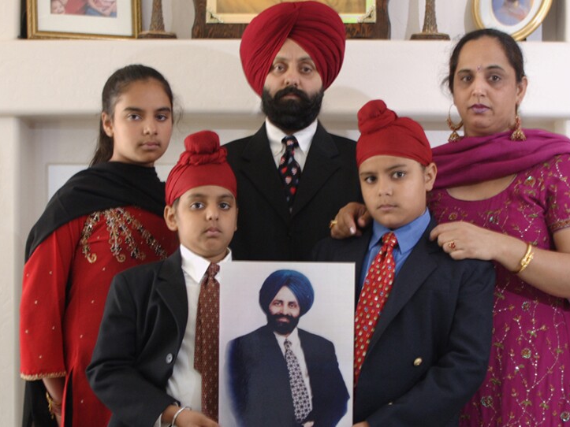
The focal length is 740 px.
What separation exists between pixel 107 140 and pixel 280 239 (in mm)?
612

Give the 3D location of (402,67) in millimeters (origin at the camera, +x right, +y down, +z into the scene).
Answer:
(394, -491, 2485)

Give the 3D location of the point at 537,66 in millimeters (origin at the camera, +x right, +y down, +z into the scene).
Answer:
(844, -492, 2478)

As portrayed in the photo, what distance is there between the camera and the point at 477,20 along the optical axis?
8.47 ft

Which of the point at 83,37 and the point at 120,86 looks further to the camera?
the point at 83,37

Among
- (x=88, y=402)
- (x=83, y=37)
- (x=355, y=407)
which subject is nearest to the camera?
(x=355, y=407)

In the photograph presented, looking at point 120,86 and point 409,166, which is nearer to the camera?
point 409,166

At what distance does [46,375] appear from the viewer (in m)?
1.93

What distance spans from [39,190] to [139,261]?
35.1 inches

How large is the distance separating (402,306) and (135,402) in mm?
572

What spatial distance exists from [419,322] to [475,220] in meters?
0.35

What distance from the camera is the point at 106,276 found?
193 centimetres

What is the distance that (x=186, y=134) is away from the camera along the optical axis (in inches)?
104

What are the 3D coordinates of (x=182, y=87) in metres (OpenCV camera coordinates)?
(-0.35, -0.43, 2.50)

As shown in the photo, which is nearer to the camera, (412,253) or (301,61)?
(412,253)

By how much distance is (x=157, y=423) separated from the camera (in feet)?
4.80

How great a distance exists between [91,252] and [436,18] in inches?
58.0

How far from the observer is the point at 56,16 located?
253 centimetres

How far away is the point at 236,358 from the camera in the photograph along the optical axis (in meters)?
1.46

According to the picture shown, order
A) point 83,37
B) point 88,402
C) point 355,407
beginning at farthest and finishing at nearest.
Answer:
point 83,37
point 88,402
point 355,407

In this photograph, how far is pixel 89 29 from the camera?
2537mm

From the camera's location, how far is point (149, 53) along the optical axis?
2482 mm

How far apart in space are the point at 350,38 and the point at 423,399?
145 centimetres
